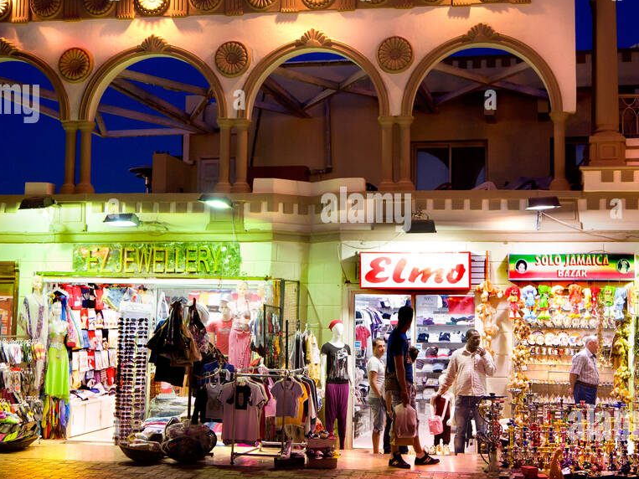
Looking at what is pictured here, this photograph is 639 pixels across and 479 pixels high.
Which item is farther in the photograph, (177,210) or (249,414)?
(177,210)

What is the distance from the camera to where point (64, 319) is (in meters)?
13.3

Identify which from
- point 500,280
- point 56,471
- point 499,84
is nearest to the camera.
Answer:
point 56,471

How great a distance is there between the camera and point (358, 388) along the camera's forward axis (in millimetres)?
12559

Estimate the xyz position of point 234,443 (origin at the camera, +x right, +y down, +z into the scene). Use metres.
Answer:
(-1.16, 2.82, 10.83)

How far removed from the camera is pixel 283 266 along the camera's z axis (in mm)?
12913

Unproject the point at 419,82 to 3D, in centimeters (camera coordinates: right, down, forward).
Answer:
(172, -268, 1327)

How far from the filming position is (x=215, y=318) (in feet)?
42.5

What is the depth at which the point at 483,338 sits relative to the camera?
482 inches

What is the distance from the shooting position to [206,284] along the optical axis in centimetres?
1319

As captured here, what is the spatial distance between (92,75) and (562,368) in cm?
964

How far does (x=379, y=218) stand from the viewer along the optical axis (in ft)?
41.9

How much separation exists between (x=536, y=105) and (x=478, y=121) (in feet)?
4.32

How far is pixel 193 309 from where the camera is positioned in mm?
11897

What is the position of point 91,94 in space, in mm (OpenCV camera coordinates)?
(-4106, -2626, 14414)

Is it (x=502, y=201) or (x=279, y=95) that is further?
(x=279, y=95)

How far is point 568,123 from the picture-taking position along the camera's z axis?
1677 centimetres

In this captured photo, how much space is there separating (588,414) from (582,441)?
34 cm

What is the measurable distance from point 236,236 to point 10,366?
13.3 ft

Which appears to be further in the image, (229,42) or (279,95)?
(279,95)

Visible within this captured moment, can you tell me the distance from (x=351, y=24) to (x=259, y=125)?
18.1 ft

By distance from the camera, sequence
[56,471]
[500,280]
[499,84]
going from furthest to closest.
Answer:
[499,84], [500,280], [56,471]

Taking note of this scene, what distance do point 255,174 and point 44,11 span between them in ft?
16.6
